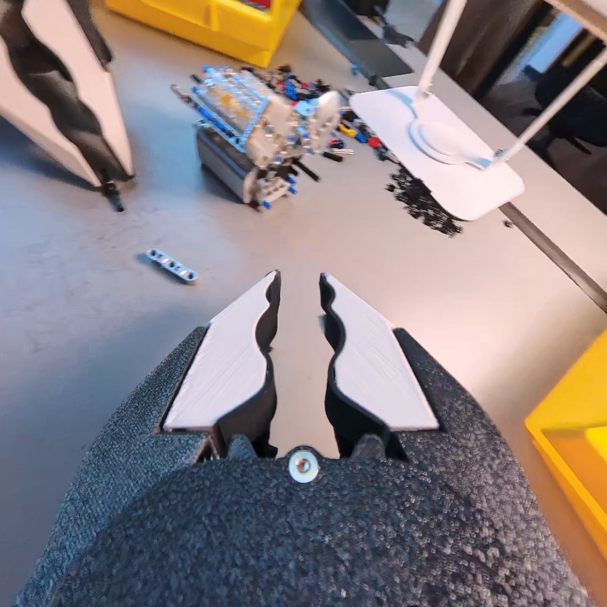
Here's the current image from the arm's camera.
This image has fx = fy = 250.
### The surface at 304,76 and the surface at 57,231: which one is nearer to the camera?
The surface at 57,231.

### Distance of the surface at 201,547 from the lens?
About 4.1 centimeters.

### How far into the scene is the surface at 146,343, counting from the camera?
About 16.7 centimeters.

